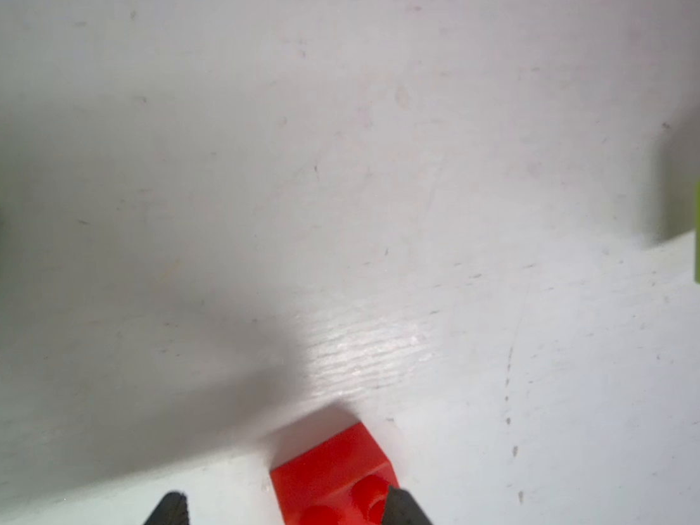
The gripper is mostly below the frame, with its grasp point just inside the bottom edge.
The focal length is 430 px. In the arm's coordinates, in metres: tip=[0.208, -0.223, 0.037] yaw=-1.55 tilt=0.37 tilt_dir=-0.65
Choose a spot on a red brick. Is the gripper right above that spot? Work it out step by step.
Red brick: at (319, 484)
Where the gripper would land: (266, 438)
Gap right in the image ≈ 0.012 m
Gap up in the image ≈ -0.007 m
Image right, in the arm's axes = (cos(yaw), sin(yaw)) = (cos(-1.55), sin(-1.55)) = (0.021, -1.000)
Image up, in the arm's axes = (-sin(yaw), cos(yaw)) = (1.000, 0.021)
Move = gap right · image right + gap up · image up = 0.012 · (0.021, -1.000) + (-0.007) · (1.000, 0.021) = (-0.007, -0.012) m
New position = tip + move = (0.208, -0.223) + (-0.007, -0.012) = (0.201, -0.235) m
Distance to move = √((-0.007)² + (-0.012)²) = 0.014 m
Lined up (within 0.02 m)? 0.014 < 0.02, so yes
